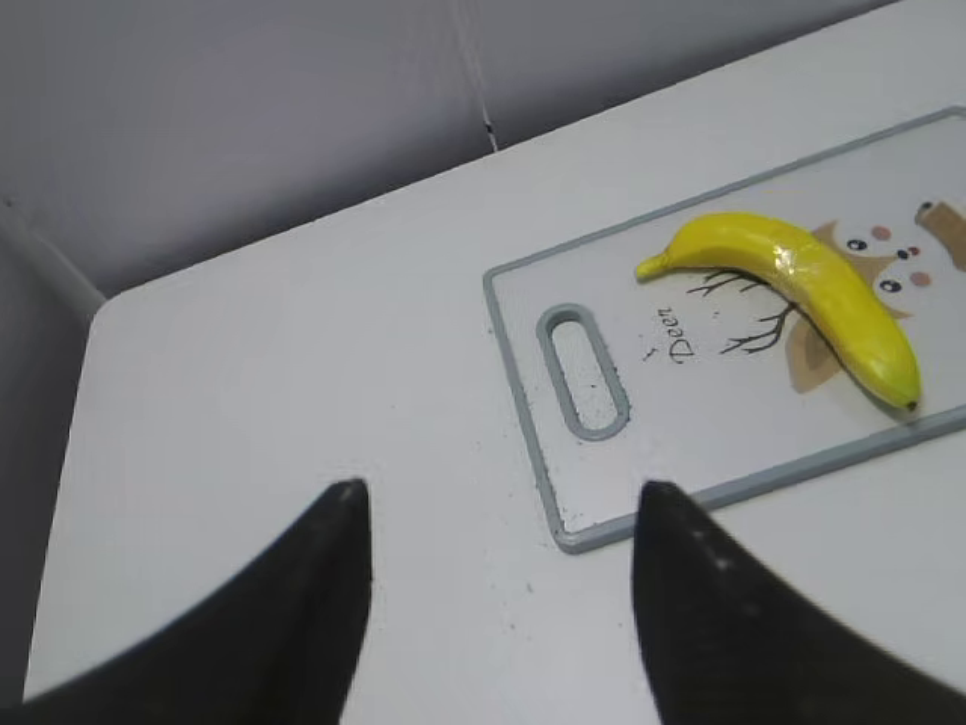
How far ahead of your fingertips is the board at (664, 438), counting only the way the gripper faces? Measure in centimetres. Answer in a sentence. Measured along the approach axis, the fingertips are short of the board at (664, 438) by 27.6cm.
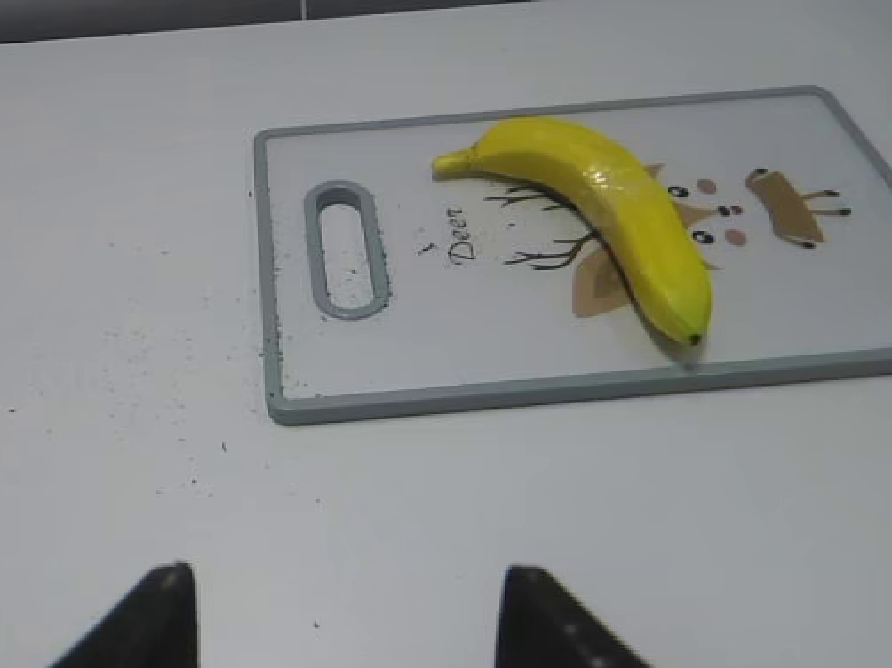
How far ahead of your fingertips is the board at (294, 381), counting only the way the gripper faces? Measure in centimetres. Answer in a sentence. Measured along the approach axis, the fingertips are short of the board at (294, 381) by 28.8cm.
